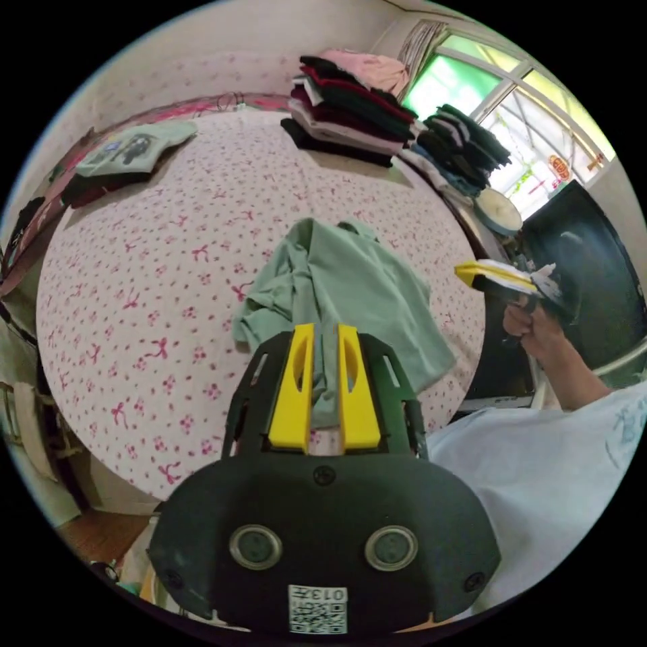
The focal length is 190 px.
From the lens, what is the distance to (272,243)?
10.94 inches

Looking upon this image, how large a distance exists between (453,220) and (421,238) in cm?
41.8

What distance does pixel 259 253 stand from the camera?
0.866ft

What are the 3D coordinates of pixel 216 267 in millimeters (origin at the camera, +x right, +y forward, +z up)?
(-155, 233, 85)

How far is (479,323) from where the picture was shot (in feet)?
1.388

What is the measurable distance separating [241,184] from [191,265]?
0.755 feet

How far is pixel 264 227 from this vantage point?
0.934 feet

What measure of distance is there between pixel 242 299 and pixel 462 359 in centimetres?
43.3

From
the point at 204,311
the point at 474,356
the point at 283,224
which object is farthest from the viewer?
the point at 474,356

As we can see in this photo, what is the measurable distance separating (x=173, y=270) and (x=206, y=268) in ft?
0.168

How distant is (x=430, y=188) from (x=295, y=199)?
2.685 ft

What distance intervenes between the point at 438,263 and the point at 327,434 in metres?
0.479

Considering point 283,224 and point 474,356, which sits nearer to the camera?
point 283,224

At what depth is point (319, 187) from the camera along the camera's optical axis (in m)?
0.382

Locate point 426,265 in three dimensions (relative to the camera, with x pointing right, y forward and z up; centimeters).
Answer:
(24.1, 40.6, 14.9)

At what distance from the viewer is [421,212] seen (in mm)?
528

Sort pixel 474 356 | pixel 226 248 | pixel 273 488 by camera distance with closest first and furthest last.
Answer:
pixel 273 488 → pixel 226 248 → pixel 474 356

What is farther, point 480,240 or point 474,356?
point 480,240

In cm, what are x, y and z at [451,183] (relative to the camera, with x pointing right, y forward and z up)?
(55.8, 58.7, 64.2)

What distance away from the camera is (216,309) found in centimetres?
21.5

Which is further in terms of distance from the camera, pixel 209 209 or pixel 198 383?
pixel 209 209

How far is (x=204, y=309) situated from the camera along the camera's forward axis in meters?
0.209

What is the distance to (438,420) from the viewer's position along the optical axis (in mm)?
272
